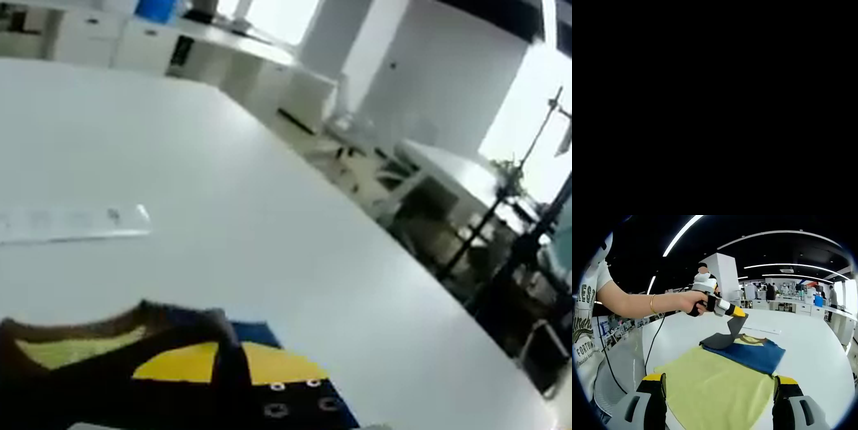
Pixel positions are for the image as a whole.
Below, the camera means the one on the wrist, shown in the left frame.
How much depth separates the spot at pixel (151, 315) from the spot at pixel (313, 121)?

3055 millimeters

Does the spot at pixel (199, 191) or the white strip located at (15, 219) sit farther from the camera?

the spot at pixel (199, 191)

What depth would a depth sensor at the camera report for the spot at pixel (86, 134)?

447 millimeters

